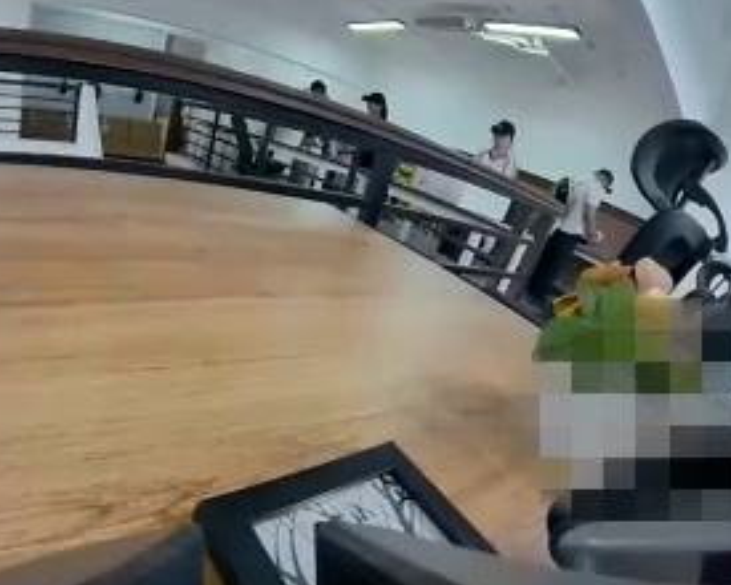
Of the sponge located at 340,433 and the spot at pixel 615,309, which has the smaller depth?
not in this picture
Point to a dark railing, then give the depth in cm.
70,97, 405 centimeters
